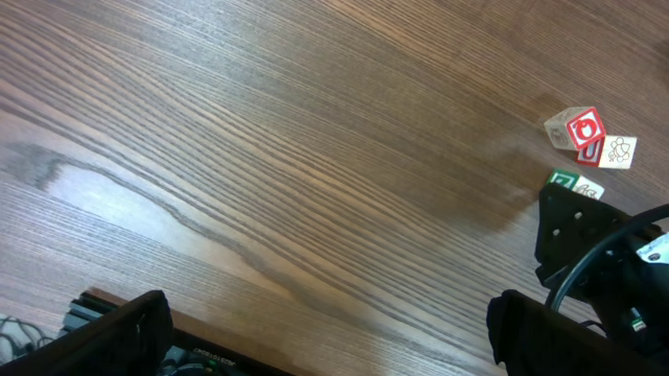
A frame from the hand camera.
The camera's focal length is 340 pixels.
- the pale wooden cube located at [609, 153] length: 4.5 cm
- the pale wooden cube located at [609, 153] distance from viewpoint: 30.6 cm
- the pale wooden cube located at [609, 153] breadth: 2.8 cm
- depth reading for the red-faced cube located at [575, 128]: 30.1 cm
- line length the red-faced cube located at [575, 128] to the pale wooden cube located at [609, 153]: 4.2 cm
